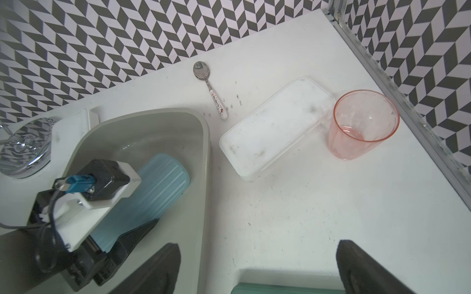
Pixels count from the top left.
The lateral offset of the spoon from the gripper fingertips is 8.0 cm to the left.
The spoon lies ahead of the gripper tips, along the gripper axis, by 32.5 cm.
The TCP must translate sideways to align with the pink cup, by 18.4 cm to the right.
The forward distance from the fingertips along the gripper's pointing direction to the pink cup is 19.1 cm.
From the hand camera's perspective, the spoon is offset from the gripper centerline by 3.5 cm up.
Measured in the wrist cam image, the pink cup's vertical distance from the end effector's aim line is 0.7 cm up.
